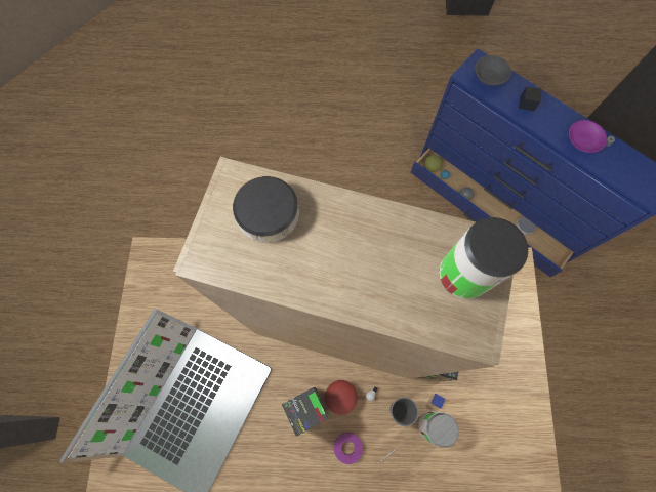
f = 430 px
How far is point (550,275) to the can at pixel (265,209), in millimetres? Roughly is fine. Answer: ~1684 mm
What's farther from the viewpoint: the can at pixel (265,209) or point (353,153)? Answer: point (353,153)
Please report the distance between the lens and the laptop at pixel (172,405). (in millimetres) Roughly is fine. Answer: ~1112 mm
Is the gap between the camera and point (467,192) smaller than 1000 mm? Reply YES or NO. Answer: NO
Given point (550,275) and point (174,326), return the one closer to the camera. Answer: point (174,326)
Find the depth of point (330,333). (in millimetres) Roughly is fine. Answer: ~692 mm
